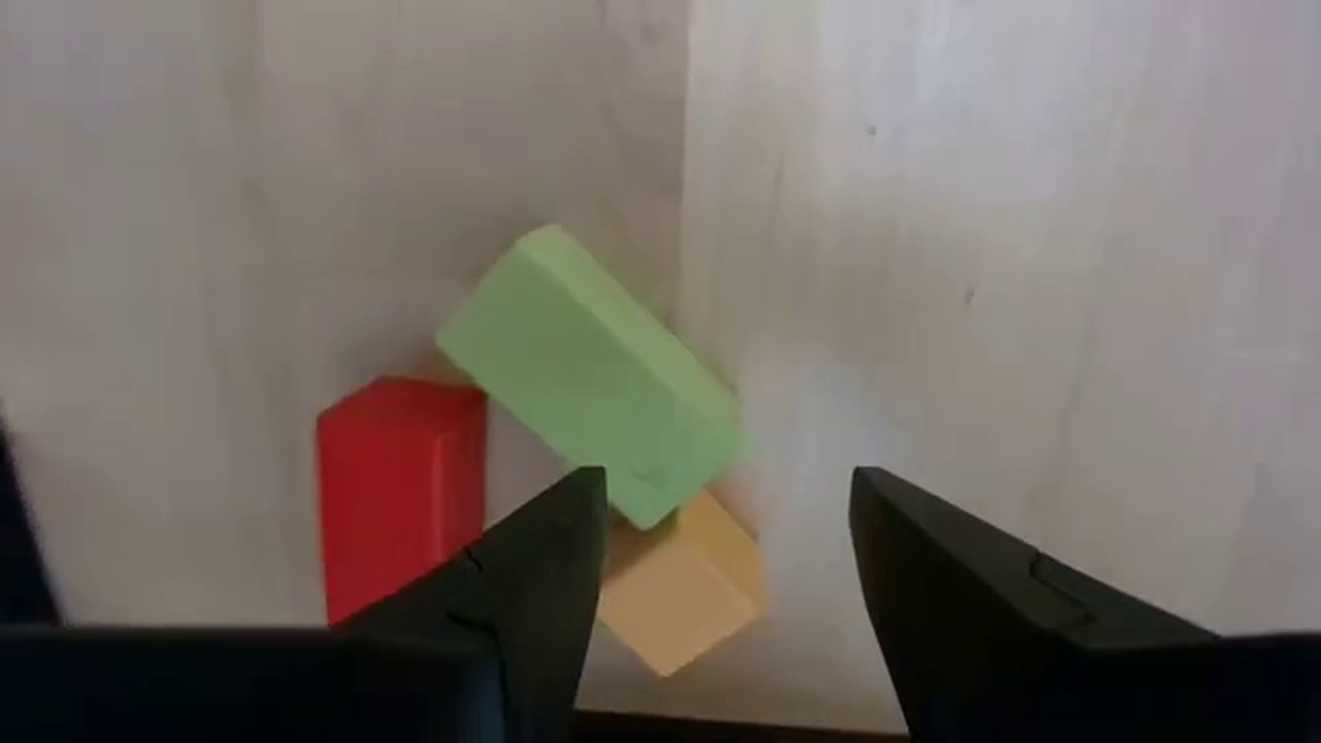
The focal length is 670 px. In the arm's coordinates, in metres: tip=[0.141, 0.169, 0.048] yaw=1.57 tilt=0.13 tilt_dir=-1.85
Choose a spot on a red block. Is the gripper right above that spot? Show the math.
Red block: at (401, 434)
Spot straight below the gripper: (734, 416)
Gap right in the picture ≈ -0.070 m
Gap up in the picture ≈ -0.004 m
Picture right, in the arm's axes = (cos(yaw), sin(yaw)) = (cos(1.57), sin(1.57)) = (0.001, 1.000)
Picture up, in the arm's axes = (-sin(yaw), cos(yaw)) = (-1.000, 0.001)
Move = gap right × picture right + gap up × picture up = -0.070 × (0.001, 1.000) + (-0.004) × (-1.000, 0.001) = (0.004, -0.070) m
Target = tip + move = (0.141, 0.169) + (0.004, -0.070) = (0.145, 0.099) m
Distance to move = √(0.004² + (-0.070)²) = 0.070 m
Lined up (within 0.02 m)? 0.070 ≥ 0.02, so no
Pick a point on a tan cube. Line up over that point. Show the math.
Tan cube: at (682, 585)
Spot straight below the gripper: (734, 416)
Gap right in the picture ≈ -0.010 m
Gap up in the picture ≈ -0.036 m
Picture right, in the arm's axes = (cos(yaw), sin(yaw)) = (cos(1.57), sin(1.57)) = (0.001, 1.000)
Picture up, in the arm's axes = (-sin(yaw), cos(yaw)) = (-1.000, 0.001)
Move = gap right × picture right + gap up × picture up = -0.010 × (0.001, 1.000) + (-0.036) × (-1.000, 0.001) = (0.036, -0.010) m
Target = tip + move = (0.141, 0.169) + (0.036, -0.010) = (0.177, 0.159) m
Distance to move = √(0.036² + (-0.010)²) = 0.037 m
Lined up already (within 0.02 m)? 0.037 ≥ 0.02, so no
